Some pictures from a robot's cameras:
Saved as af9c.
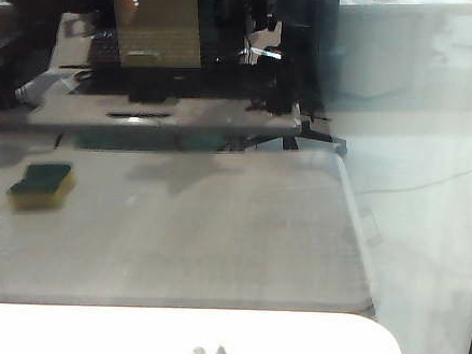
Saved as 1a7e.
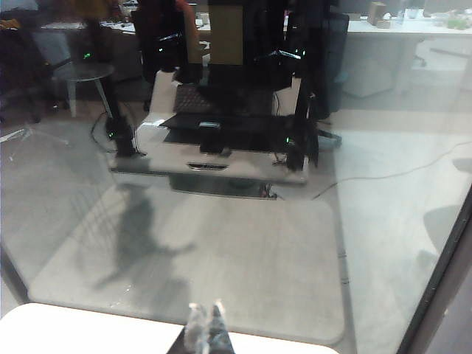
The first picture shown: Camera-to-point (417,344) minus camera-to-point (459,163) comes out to 92 millimetres.
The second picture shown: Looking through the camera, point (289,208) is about 1000 millimetres away.
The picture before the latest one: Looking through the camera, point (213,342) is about 503 millimetres away.
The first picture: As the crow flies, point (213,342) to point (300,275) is 115 millimetres.
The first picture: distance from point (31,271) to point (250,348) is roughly 255 millimetres
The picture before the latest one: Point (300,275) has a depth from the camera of 535 millimetres.
